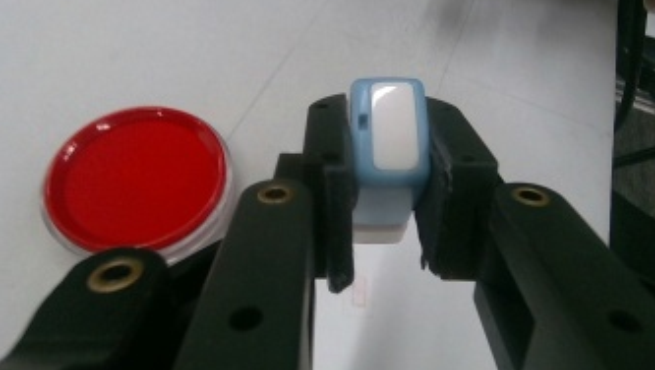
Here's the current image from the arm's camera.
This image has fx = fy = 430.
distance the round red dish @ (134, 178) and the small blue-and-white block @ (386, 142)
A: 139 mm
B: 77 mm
A
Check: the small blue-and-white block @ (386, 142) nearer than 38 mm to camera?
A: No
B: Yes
A
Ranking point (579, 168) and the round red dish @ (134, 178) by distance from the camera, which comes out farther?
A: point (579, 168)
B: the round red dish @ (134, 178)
A
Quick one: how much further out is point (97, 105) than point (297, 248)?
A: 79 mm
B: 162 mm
B
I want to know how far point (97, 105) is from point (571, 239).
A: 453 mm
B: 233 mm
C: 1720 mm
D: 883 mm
B
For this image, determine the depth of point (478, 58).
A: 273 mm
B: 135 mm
A
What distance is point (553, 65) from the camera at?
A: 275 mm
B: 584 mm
A
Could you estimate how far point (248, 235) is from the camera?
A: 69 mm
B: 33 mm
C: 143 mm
A
